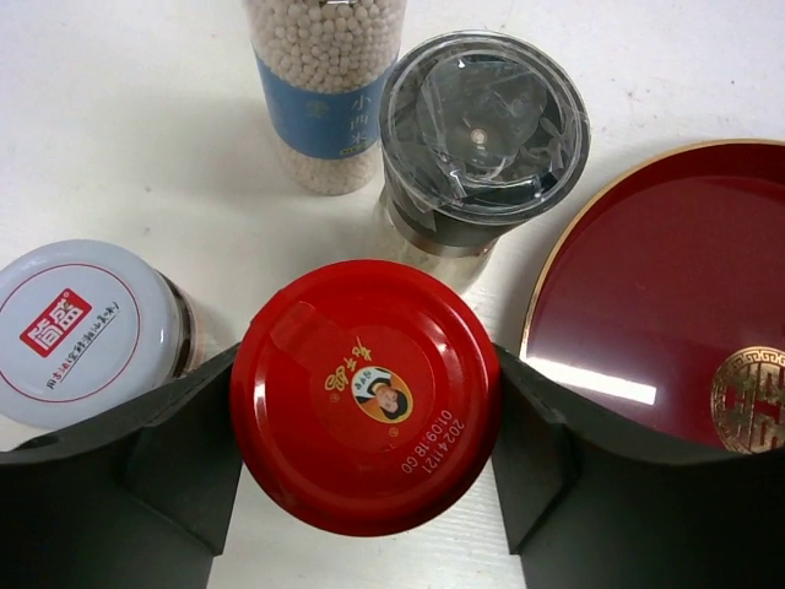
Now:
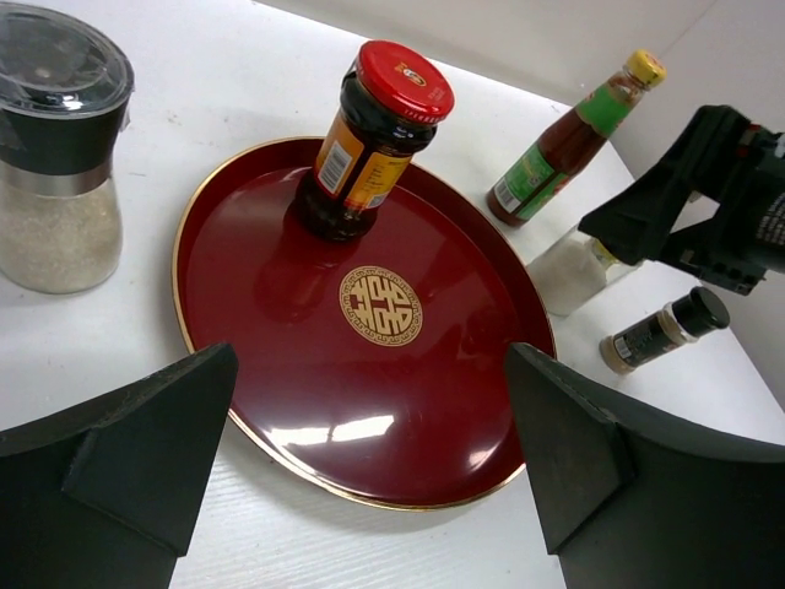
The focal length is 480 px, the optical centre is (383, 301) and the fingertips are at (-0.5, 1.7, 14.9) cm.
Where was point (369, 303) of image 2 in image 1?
[752, 405]
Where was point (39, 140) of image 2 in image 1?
[455, 230]
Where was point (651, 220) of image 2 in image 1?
out of view
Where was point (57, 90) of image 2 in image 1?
[498, 184]
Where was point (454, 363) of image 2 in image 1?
out of view
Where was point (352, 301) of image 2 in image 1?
[729, 396]
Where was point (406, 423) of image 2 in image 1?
out of view
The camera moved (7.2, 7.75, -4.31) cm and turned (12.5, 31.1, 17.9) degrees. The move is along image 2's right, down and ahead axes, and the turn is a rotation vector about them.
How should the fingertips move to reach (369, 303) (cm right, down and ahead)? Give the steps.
Same point in image 1: (752, 405)
Lens distortion: small
Corrected for the turn = (752, 405) rotated by (-12.5, -31.1, -17.9) degrees = (472, 422)
Parallax in y = 422 - 303 = 119 px
Pixels from centre = 422 - 301 = 121 px
Depth = (focal length * move down - pixels from centre * move ahead) / parallax = (480 * 7.75 - 121 * (-4.31)) / 119 = (3720 - (-521.51)) / 119 = 4241.51 / 119 = 35.6 cm
Right of the camera = (x - centre x) * depth / focal length = (369 - 383) * 35.6 / 480 = -1.0 cm
Down from the camera = (y - centre y) * depth / focal length = (303 - 301) * 35.6 / 480 = 0.1 cm
Offset = (right, down, depth) - fingertips = (-1.0, 0.1, 35.6) - (-0.5, 1.7, 14.9) = (-0.5, -1.6, 20.7) cm
If I closed now, would that point be between the fingertips? no
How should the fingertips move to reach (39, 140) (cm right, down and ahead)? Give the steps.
Same point in image 1: (455, 230)
Lens distortion: small
Corrected for the turn = (455, 230) rotated by (-12.5, -31.1, -17.9) degrees = (177, 358)
Parallax in y = 358 - 140 = 218 px
Pixels from centre = 358 - 301 = 57 px
Depth = (focal length * move down - pixels from centre * move ahead) / parallax = (480 * 7.75 - 57 * (-4.31)) / 218 = (3720 - (-245.67)) / 218 = 3965.67 / 218 = 18.2 cm
Right of the camera ~ -13.2 cm
Down from the camera ~ -6.2 cm
Offset = (right, down, depth) - fingertips = (-13.2, -6.2, 18.2) - (-0.5, 1.7, 14.9) = (-12.7, -7.9, 3.3) cm
If I closed now, would that point be between the fingertips? no
